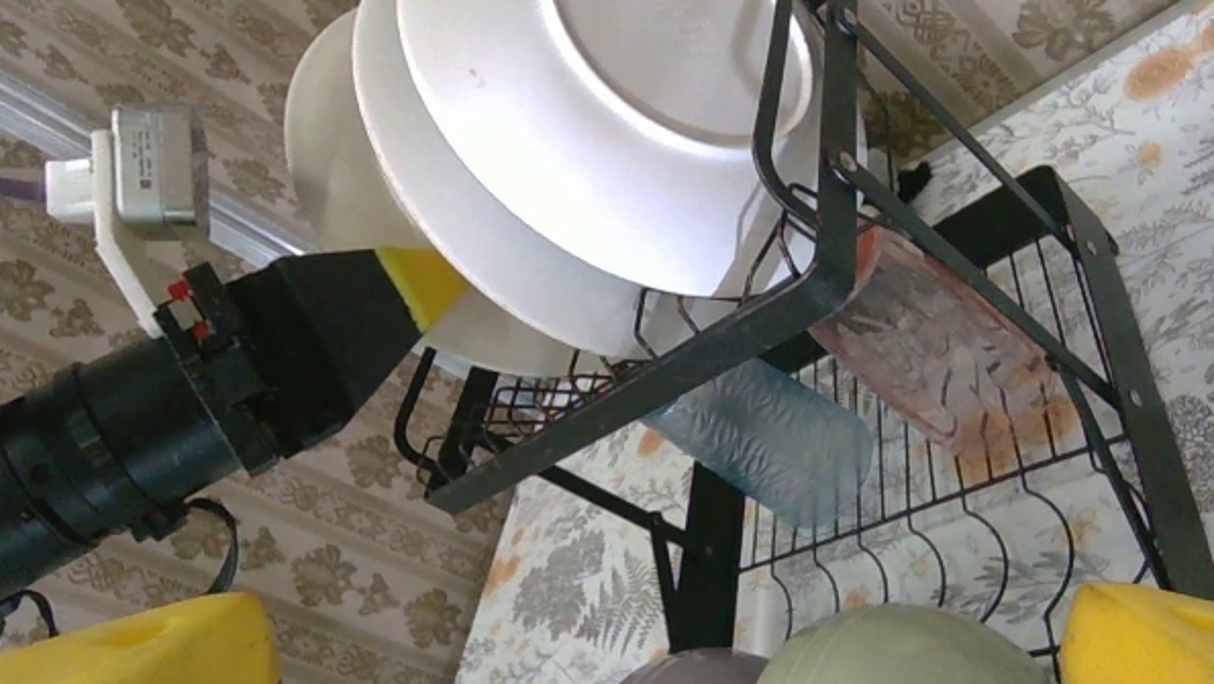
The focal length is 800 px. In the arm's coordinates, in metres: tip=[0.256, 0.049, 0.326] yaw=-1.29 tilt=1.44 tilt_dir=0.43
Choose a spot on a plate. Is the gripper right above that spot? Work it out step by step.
Plate: pixel (586, 21)
Spot straight below the gripper: below the picture
Error right in the picture: about -0.011 m
Error up in the picture: about 0.223 m
Picture right, in the arm's axes = (cos(yaw), sin(yaw)) = (cos(-1.29), sin(-1.29)) = (0.277, -0.961)
Picture up, in the arm's axes = (-sin(yaw), cos(yaw)) = (0.961, 0.277)
Move = error right * picture right + error up * picture up = -0.011 * (0.277, -0.961) + 0.223 * (0.961, 0.277) = (0.211, 0.072) m
Goal = tip + move = (0.256, 0.049) + (0.211, 0.072) = (0.467, 0.121) m
Length of the move = sqrt(0.211^2 + 0.072^2) = 0.223 m
Lined up (within 0.02 m)? 0.223 >= 0.02, so no
